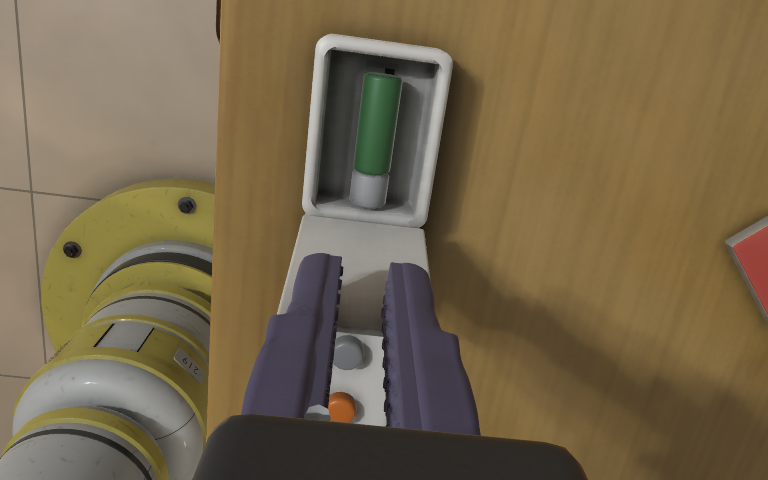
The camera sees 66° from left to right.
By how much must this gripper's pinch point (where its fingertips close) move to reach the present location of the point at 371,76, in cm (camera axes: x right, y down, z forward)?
(0.2, -7.1, 3.9)

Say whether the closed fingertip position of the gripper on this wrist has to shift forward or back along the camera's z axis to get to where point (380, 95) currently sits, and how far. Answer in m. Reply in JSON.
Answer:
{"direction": "forward", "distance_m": 0.040}

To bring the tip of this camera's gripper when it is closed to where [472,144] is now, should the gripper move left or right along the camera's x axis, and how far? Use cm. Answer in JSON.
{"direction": "right", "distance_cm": 4.1}

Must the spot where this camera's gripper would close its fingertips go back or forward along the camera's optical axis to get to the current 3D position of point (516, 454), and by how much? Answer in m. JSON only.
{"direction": "back", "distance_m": 0.120}

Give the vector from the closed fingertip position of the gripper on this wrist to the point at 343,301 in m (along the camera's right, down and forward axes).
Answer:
(-0.006, 0.005, 0.006)

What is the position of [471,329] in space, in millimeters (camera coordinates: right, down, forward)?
(39, 40, 264)

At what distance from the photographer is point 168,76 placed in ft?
2.657

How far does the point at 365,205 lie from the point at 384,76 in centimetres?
4.8

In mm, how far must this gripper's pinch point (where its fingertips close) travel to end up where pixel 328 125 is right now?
83

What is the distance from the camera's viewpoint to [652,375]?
0.901ft

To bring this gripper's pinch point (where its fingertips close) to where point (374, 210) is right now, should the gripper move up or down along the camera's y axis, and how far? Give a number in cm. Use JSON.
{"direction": "up", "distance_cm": 2.4}

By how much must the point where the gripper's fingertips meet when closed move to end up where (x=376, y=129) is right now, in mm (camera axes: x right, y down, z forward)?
(3, -53, 44)

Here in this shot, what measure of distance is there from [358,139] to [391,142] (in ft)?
0.040

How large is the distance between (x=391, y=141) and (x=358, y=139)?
0.040ft

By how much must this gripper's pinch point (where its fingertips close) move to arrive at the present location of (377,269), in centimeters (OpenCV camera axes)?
(0.4, -0.3, 2.4)

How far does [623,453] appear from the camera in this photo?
291mm

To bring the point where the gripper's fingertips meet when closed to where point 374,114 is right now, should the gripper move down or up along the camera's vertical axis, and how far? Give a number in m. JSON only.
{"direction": "up", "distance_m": 0.058}

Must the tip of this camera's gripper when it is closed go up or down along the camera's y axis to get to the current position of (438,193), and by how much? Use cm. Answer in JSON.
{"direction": "up", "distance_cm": 3.2}

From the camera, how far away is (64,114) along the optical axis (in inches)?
32.50

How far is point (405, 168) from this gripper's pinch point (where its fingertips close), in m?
0.078
